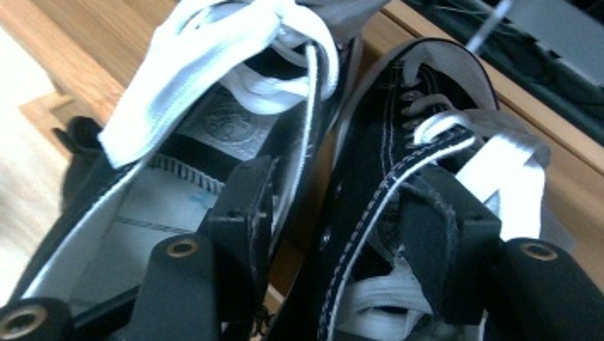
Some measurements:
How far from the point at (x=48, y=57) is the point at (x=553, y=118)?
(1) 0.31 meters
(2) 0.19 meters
(1)
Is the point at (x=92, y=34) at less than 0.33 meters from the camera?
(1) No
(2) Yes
(2)
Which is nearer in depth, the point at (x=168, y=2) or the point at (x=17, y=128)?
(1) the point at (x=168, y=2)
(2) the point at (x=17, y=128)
(1)
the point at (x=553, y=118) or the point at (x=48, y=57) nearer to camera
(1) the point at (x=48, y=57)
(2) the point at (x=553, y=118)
(1)
